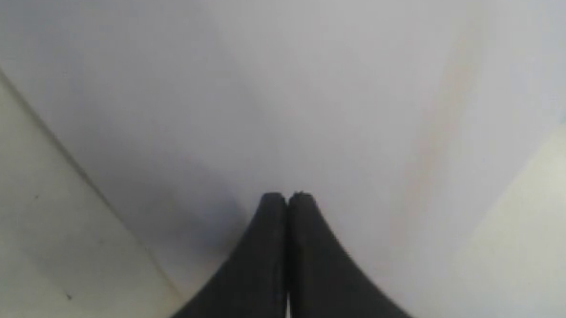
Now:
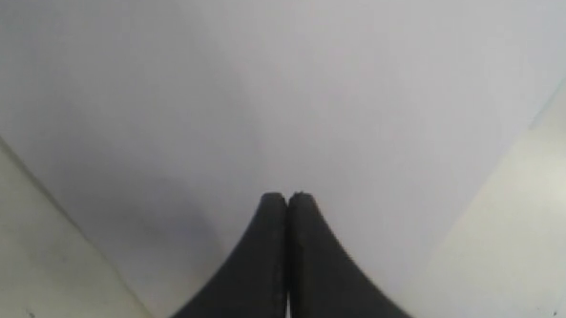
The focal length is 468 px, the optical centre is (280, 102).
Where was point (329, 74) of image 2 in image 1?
[360, 62]
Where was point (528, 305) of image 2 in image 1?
[558, 302]
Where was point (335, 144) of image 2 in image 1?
[365, 134]
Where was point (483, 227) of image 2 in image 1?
[514, 222]
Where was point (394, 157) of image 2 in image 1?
[425, 148]
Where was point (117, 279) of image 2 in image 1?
[151, 263]
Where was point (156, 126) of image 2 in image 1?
[189, 111]
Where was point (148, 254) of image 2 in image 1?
[181, 239]
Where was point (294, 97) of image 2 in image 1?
[325, 85]
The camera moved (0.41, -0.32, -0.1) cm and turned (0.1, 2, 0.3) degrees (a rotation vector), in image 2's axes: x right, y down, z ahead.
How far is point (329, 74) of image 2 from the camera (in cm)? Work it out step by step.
In image 1: (360, 62)
Lens distortion: small
Corrected for the turn = (360, 62) rotated by (-0.1, -2, -0.3) degrees = (343, 63)
Parallax in x = 343 - 329 = 14 px
Pixels from centre = 343 - 280 = 63 px
Depth = (focal length × move right - pixels from centre × move ahead) / parallax = (468 × 0.41 - 63 × (-0.1)) / 14 = (191.88 - (-6.3)) / 14 = 198.18 / 14 = 14.2 cm
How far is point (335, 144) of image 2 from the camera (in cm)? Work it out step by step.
In image 1: (365, 134)
Lens distortion: small
Corrected for the turn = (365, 134) rotated by (-0.1, -2, -0.3) degrees = (348, 134)
Parallax in x = 348 - 335 = 13 px
Pixels from centre = 348 - 280 = 68 px
Depth = (focal length × move right - pixels from centre × move ahead) / parallax = (468 × 0.41 - 68 × (-0.1)) / 13 = (191.88 - (-6.8)) / 13 = 198.68 / 13 = 15.3 cm
